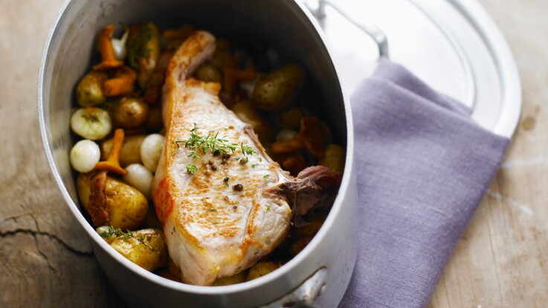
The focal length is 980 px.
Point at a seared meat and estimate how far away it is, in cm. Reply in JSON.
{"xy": [220, 182], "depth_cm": 80.1}
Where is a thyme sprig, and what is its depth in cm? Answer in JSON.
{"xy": [209, 145], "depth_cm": 80.9}
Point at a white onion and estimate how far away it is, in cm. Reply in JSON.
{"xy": [91, 123], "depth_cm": 86.8}
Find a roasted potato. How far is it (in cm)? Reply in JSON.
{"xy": [116, 202], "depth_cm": 82.2}
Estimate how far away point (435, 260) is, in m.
0.869
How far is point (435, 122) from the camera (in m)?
0.923
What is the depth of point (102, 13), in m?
0.884
